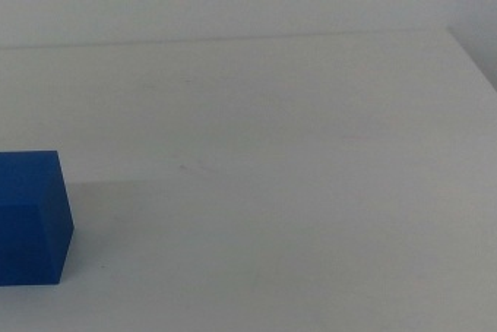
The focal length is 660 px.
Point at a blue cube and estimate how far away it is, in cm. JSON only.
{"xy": [0, 205], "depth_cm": 31.4}
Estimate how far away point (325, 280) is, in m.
0.34
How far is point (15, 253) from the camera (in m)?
0.34
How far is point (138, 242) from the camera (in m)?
0.37
